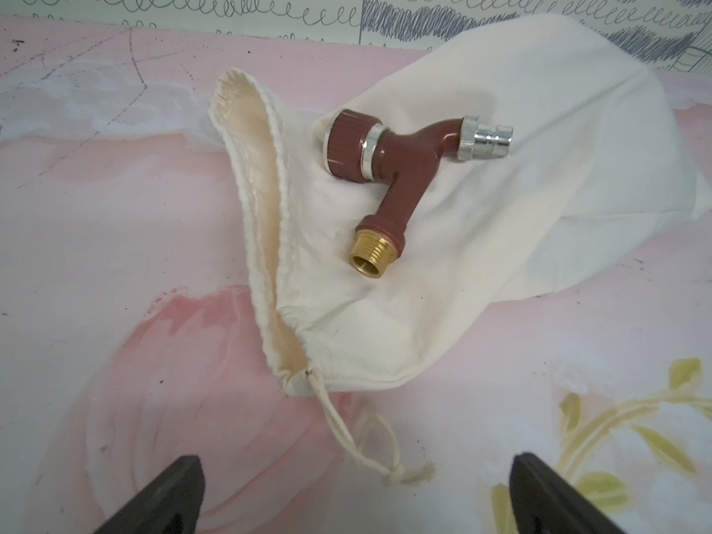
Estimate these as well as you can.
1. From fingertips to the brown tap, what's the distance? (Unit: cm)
16.8 cm.
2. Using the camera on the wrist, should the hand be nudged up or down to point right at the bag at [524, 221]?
Up.
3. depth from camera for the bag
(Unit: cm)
17.1 cm.
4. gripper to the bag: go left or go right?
Right.
